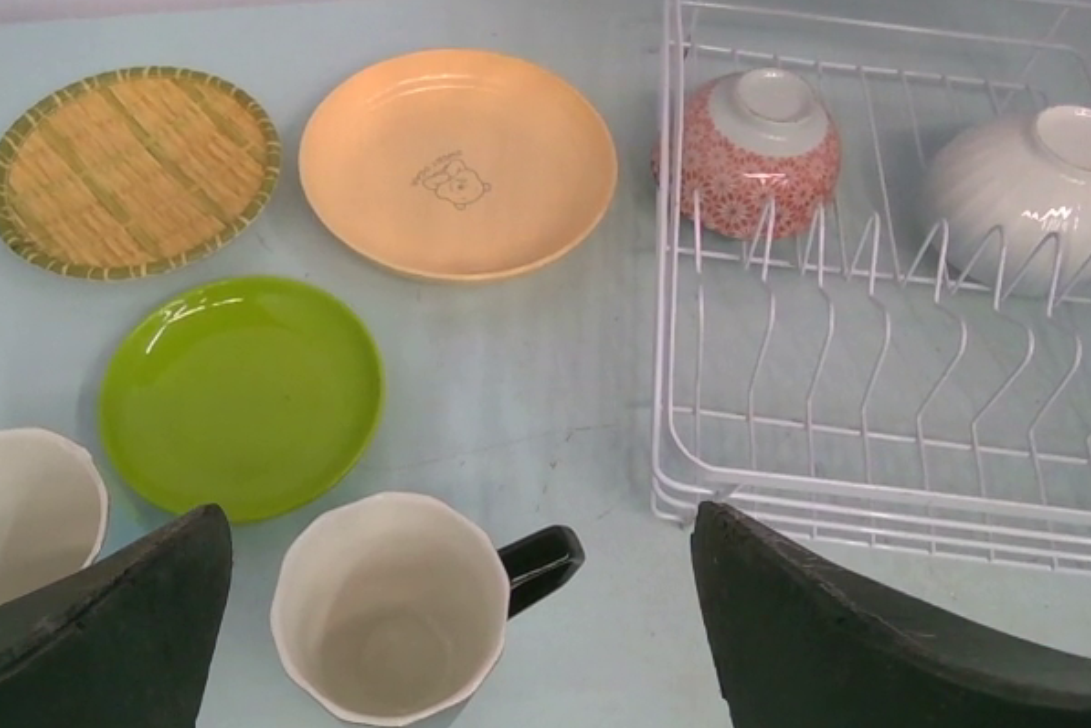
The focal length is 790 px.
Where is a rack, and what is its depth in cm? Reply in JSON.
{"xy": [920, 414], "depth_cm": 44.5}
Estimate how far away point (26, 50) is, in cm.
55.9
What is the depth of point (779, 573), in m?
0.109
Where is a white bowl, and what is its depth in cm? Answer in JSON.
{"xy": [1033, 176], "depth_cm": 42.7}
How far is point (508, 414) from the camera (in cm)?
43.8
